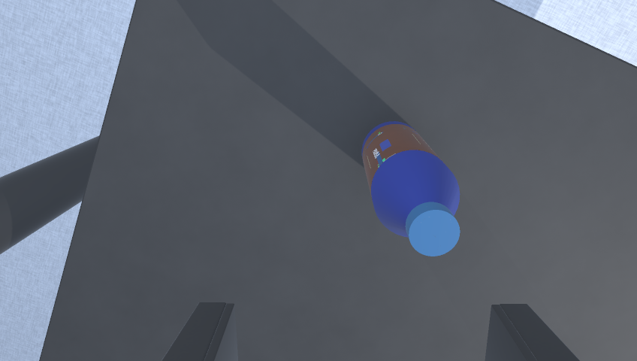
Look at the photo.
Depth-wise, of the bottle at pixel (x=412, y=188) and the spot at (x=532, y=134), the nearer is the bottle at pixel (x=412, y=188).
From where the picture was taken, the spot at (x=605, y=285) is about 492 mm away.
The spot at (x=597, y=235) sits 474 mm from the camera.
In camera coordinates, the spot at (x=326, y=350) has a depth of 530 mm.
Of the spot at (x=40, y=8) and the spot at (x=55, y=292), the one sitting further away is the spot at (x=55, y=292).
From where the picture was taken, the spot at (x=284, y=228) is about 483 mm away.
